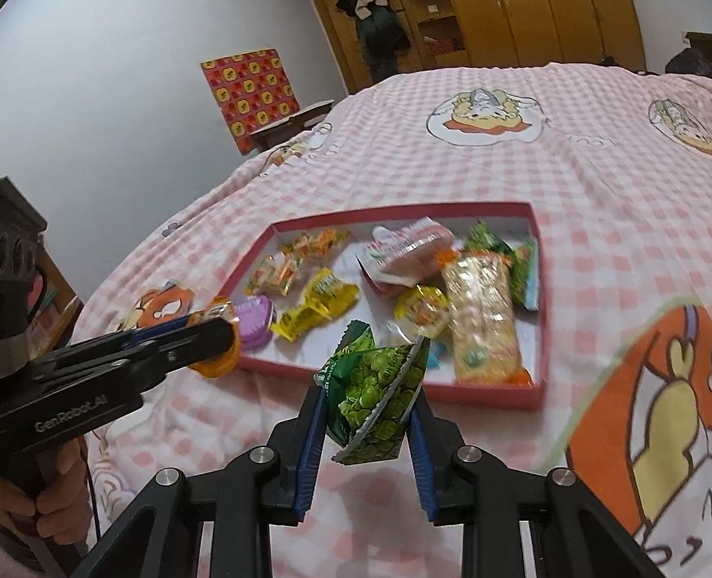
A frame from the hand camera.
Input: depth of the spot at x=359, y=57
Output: 277.9 cm.
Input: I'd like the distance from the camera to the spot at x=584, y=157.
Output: 31.6 cm.
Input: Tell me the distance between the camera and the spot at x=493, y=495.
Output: 5.6 cm.
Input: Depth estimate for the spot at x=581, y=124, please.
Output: 46.2 cm.
